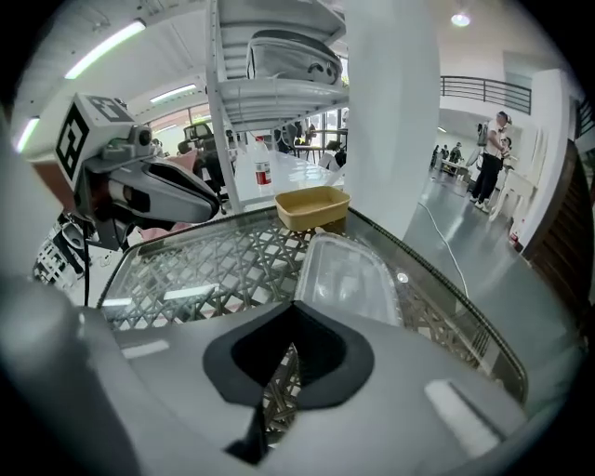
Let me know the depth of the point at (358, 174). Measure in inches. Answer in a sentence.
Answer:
It's 17.5 inches away.
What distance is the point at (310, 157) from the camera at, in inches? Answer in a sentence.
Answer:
The depth is 84.8 inches.
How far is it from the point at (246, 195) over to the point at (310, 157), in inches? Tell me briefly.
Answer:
Approximately 78.4 inches.
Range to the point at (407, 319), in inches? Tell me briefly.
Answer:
5.4 inches, roughly.
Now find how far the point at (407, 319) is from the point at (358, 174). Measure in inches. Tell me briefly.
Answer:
Close to 17.7 inches.
